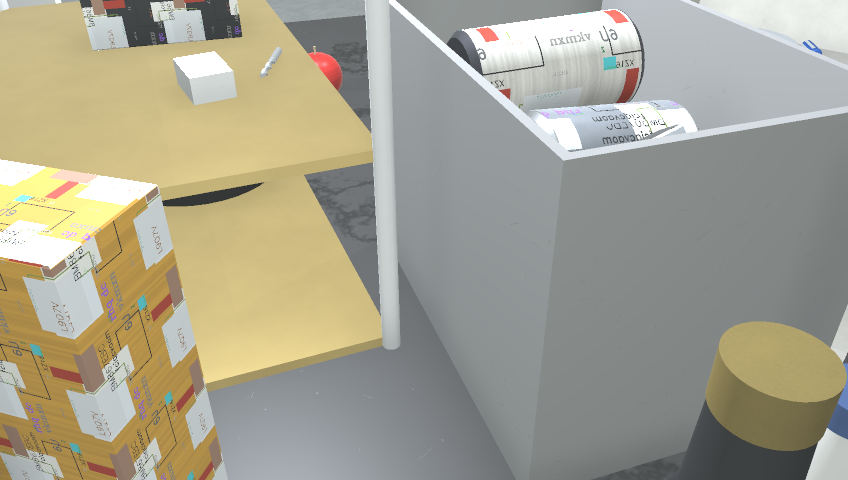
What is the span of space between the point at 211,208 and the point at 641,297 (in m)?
0.46

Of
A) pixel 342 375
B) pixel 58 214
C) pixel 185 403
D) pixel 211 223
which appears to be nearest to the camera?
pixel 58 214

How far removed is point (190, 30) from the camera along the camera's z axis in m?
0.62

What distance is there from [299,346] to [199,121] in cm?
17.2

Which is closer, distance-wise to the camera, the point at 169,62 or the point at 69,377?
the point at 69,377

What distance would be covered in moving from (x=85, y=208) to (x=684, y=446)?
365 millimetres

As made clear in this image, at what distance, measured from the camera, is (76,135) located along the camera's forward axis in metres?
0.47

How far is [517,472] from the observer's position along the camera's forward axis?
0.43m

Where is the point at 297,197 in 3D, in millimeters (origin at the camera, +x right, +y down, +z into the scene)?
(-123, -41, 705)

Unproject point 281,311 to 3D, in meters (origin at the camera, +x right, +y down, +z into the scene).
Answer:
(-0.110, 0.055, 0.557)

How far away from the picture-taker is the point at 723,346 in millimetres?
188

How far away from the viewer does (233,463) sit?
445 millimetres

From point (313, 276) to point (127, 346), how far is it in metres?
0.31

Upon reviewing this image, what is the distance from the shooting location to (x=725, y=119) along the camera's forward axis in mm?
486

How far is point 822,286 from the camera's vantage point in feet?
1.34

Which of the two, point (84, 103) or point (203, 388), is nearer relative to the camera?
point (203, 388)

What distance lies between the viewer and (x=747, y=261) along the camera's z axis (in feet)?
1.23
